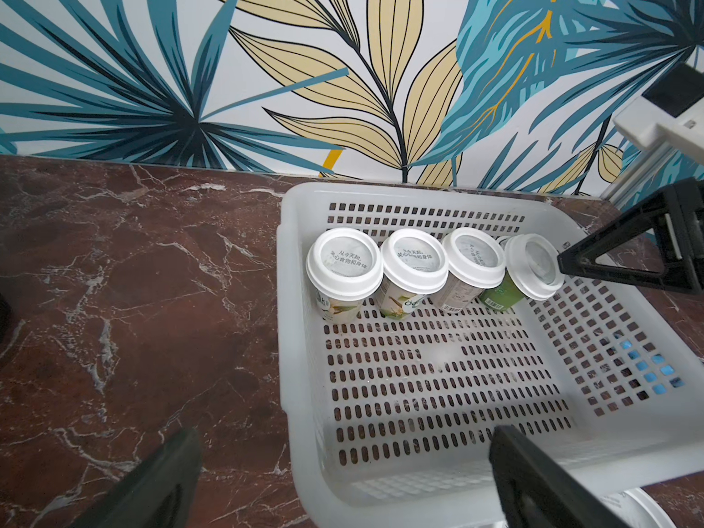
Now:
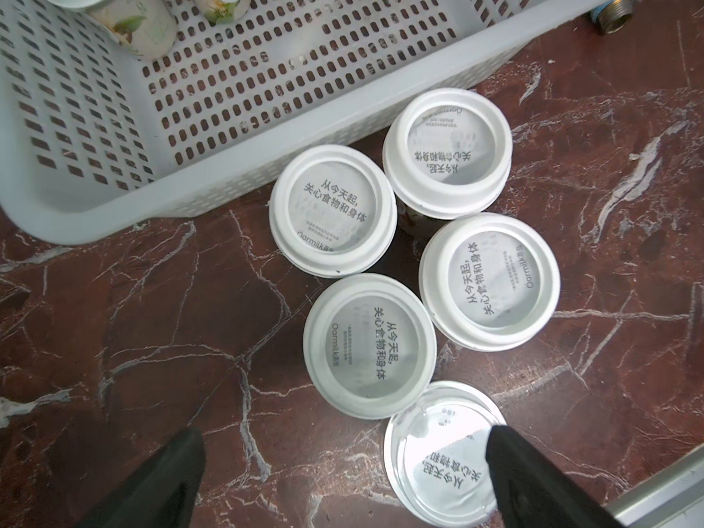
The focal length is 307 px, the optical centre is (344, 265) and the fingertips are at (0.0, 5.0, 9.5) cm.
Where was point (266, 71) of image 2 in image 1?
[418, 365]
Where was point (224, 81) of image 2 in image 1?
[385, 361]
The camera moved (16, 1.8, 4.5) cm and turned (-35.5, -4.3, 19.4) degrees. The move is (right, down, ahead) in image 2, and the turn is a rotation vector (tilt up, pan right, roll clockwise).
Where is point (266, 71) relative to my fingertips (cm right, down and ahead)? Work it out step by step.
In image 1: (418, 365)
Lens distortion: small
Corrected for the turn = (418, 365) rotated by (35.5, 4.3, -19.4) degrees = (442, 135)
Shift in x = 442 - 266 = 176 px
Pixels from centre = 442 - 344 = 98 px
Depth = (focal length · move right - pixels from centre · move ahead) / shift = (307 · 16 - 98 · 4.5) / 176 = (4912 - 441) / 176 = 4471 / 176 = 25.4 cm
Right of the camera ≈ -6.5 cm
Down from the camera ≈ -15.1 cm
From the fingertips = (right, down, depth) - fingertips = (-6.5, -15.1, 25.4) - (0.0, 5.0, 9.5) = (-6.5, -20.1, 15.9) cm
Between the fingers? no
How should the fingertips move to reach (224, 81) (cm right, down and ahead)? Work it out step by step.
In image 1: (385, 361)
Lens distortion: small
Corrected for the turn = (385, 361) rotated by (35.5, 4.3, -19.4) degrees = (407, 144)
Shift in x = 407 - 224 = 183 px
Pixels from centre = 407 - 344 = 63 px
Depth = (focal length · move right - pixels from centre · move ahead) / shift = (307 · 16 - 63 · 4.5) / 183 = (4912 - 283.5) / 183 = 4628.5 / 183 = 25.3 cm
Right of the camera ≈ -9.9 cm
Down from the camera ≈ -14.3 cm
From the fingertips = (right, down, depth) - fingertips = (-9.9, -14.3, 25.3) - (0.0, 5.0, 9.5) = (-9.9, -19.3, 15.8) cm
Between the fingers? no
